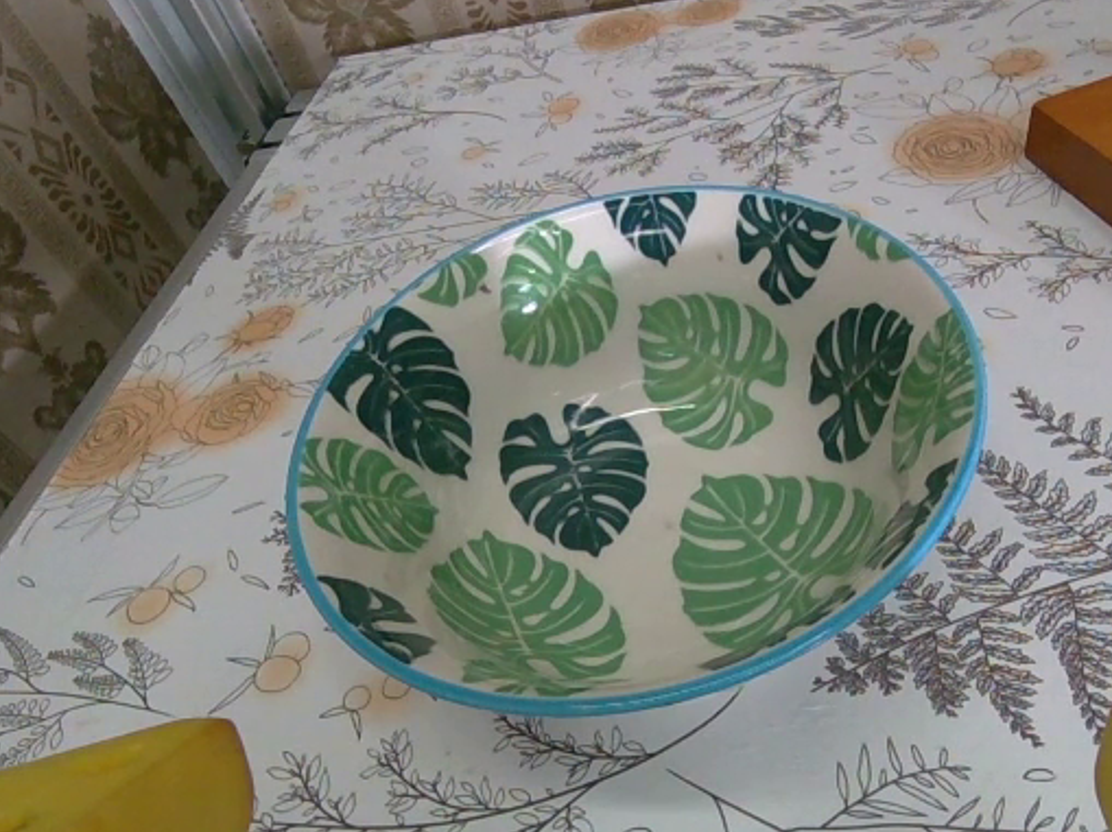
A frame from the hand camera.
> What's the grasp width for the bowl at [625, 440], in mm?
about 118 millimeters
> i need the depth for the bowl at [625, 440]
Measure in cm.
about 20.3 centimeters
